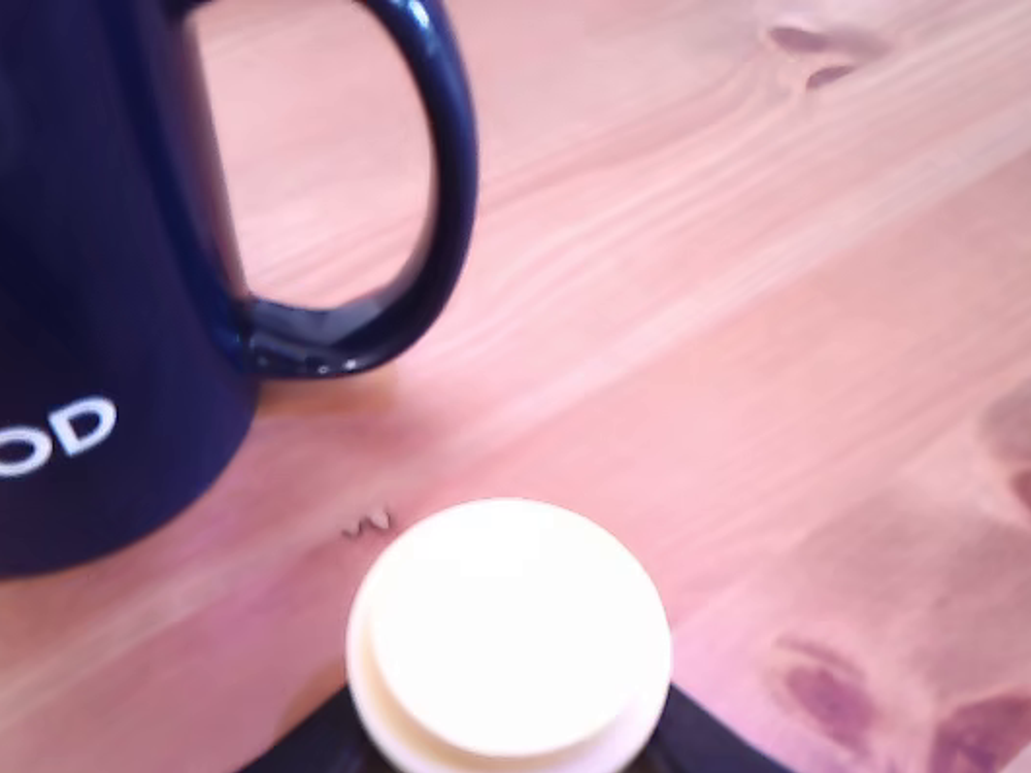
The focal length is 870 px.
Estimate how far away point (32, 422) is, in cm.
11.5
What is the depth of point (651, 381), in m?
0.175
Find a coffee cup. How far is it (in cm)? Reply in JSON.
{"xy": [16, 290], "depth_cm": 9.9}
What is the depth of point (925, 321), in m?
0.188
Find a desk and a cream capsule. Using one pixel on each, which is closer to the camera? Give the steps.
Desk: pixel (851, 290), depth ≈ 19.2 cm
Cream capsule: pixel (509, 653), depth ≈ 9.8 cm
Comparison: 9.8 < 19.2
Answer: cream capsule
